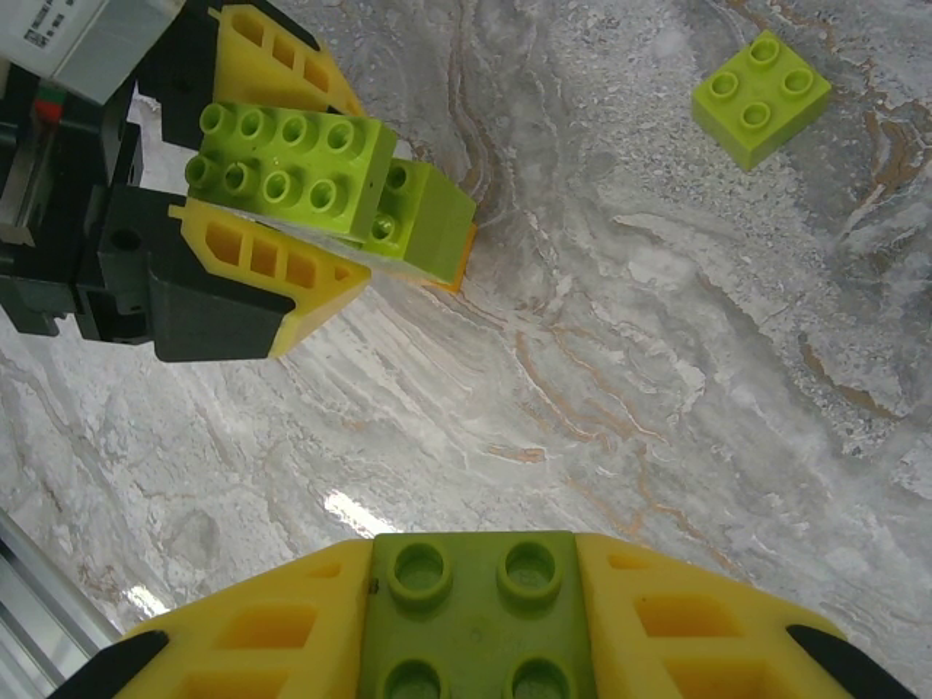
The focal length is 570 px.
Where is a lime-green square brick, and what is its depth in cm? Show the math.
Position in the image: (765, 95)
Edges: (725, 65), (794, 134)
Apparent span = sqrt((794 - 725)**2 + (134 - 65)**2) = 98 px
True span ~ 3.4 cm
Depth = focal length * true span / apparent span = 570 * 3.4 / 98 = 19.8 cm
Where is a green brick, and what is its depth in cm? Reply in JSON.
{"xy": [474, 615], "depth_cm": 7.4}
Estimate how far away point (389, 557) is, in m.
0.079
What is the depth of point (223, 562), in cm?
28.5
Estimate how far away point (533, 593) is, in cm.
7.3
